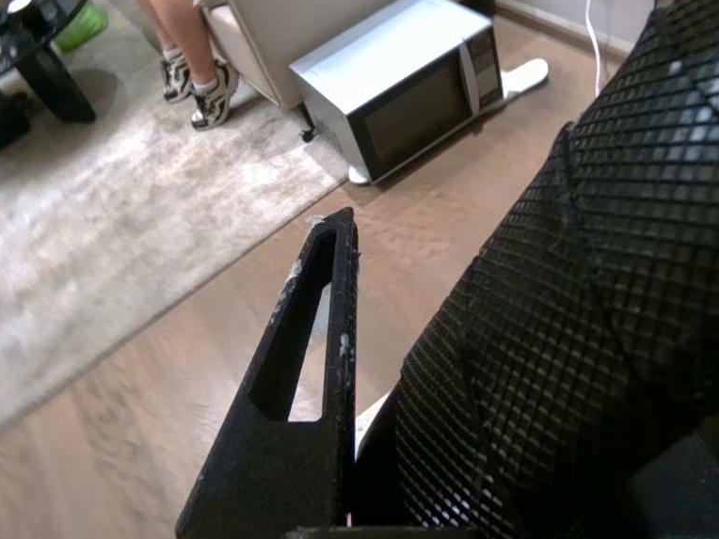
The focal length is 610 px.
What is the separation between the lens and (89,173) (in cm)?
231.9

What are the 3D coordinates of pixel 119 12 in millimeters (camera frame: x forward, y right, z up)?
(3212, -1272, 1363)

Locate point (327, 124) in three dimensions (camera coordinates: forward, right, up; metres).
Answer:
(1.797, -0.094, 0.430)

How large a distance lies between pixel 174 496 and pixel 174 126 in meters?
1.463

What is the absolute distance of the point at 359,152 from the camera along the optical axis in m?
1.649

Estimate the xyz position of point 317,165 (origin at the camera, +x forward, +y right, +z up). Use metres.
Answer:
(1.918, -0.130, 0.331)

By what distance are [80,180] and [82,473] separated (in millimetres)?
1233

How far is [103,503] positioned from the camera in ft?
4.618

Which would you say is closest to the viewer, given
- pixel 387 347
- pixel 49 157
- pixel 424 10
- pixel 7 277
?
pixel 387 347

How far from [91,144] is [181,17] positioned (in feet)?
2.608

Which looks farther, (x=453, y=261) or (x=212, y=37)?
(x=212, y=37)

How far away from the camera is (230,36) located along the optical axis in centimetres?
185.6

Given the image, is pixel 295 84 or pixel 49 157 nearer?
pixel 295 84

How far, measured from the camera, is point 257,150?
207.1 cm

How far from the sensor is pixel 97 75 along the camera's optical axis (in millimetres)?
2822

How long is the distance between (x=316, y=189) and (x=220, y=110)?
24.28 inches

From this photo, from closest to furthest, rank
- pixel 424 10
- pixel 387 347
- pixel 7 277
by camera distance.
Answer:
1. pixel 387 347
2. pixel 424 10
3. pixel 7 277

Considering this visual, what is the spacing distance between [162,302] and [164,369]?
0.770ft

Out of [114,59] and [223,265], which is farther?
[114,59]

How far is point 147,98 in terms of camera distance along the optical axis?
2.546 m

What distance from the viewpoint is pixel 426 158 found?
5.779 ft

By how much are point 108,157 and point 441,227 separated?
4.711ft

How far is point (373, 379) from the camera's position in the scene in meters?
1.365
